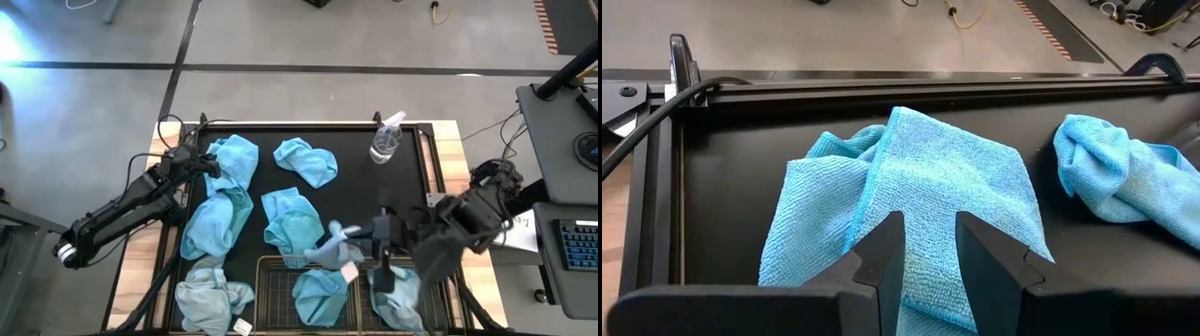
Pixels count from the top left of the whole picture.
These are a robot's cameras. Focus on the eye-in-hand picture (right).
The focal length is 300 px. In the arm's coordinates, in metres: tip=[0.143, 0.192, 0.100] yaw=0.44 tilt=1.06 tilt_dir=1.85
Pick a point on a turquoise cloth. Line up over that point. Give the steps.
Turquoise cloth: pixel (929, 188)
Spot straight below the gripper: (876, 304)
Offset right in the picture: about 0.017 m
Offset up in the picture: about 0.051 m
Picture right, in the arm's axes = (cos(yaw), sin(yaw)) = (cos(0.44), sin(0.44)) = (0.905, 0.426)
Picture up, in the arm's axes = (-sin(yaw), cos(yaw)) = (-0.426, 0.905)
Move = offset right * picture right + offset up * picture up = 0.017 * (0.905, 0.426) + 0.051 * (-0.426, 0.905) = (-0.006, 0.053) m
Goal = tip + move = (0.143, 0.192) + (-0.006, 0.053) = (0.137, 0.245) m
Distance to move = sqrt((-0.006)^2 + 0.053^2) = 0.053 m
Lined up already (within 0.02 m)? 0.053 >= 0.02, so no
